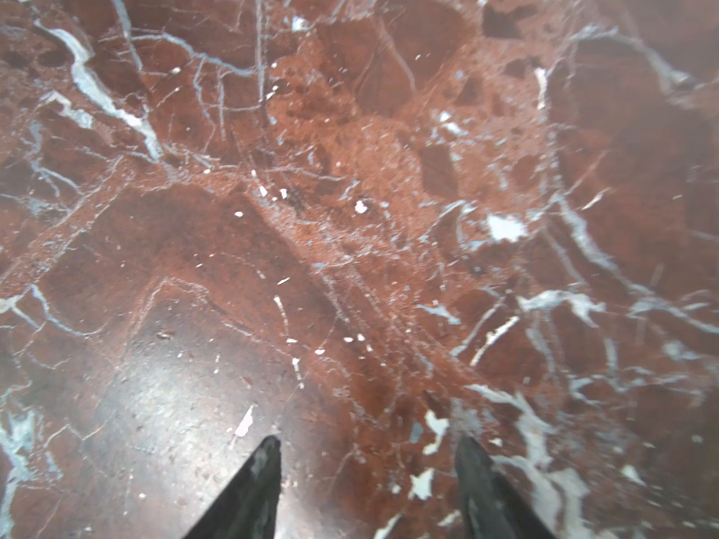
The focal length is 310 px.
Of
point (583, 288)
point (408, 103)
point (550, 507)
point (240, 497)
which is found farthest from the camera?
point (408, 103)

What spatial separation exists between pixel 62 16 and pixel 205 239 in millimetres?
174

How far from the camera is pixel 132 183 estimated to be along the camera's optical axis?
0.564 feet

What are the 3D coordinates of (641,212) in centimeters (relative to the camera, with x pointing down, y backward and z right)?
(-2.9, -16.8, 15.5)

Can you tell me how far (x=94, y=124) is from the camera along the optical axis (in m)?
0.181

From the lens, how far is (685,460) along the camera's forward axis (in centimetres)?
13.9

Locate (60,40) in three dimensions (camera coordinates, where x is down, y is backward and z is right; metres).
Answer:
(-0.131, -0.195, -0.182)

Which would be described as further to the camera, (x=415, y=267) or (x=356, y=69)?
(x=356, y=69)

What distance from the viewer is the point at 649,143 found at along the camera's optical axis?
0.179 meters

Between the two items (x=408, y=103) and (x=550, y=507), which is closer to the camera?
(x=550, y=507)

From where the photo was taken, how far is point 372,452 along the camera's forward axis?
13.9cm

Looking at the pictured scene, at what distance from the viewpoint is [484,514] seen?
7.1 cm

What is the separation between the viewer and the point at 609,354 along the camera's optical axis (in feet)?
0.492

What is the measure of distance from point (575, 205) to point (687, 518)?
0.467 ft

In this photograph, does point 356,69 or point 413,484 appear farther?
point 356,69

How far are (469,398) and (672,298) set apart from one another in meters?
0.118

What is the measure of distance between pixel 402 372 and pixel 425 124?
0.130 m

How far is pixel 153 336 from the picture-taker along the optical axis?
15.2cm

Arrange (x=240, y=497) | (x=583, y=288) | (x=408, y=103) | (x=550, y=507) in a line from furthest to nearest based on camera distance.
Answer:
(x=408, y=103), (x=583, y=288), (x=550, y=507), (x=240, y=497)

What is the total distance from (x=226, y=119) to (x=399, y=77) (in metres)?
0.105

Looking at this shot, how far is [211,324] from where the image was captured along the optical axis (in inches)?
6.03

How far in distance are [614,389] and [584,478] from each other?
4.1 centimetres

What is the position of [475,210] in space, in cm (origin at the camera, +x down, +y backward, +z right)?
(-3.0, -16.8, 6.3)
